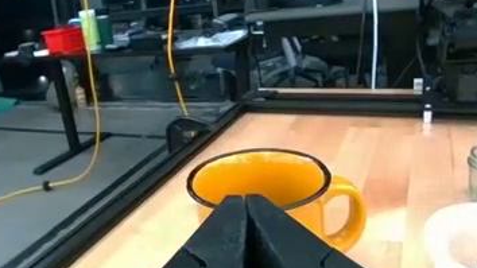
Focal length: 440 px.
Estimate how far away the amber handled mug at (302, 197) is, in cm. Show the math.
Physical size ≈ 14.7 cm
Edges: (192, 171), (365, 212)
Size in the image = √((365 - 192)² + (212 - 171)²) = 178 px
Distance = focal length × physical size / size in the image = 440 × 14.7 / 178 = 36.3 cm
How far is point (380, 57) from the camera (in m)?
1.036
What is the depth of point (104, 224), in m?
0.465
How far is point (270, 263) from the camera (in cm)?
7.8
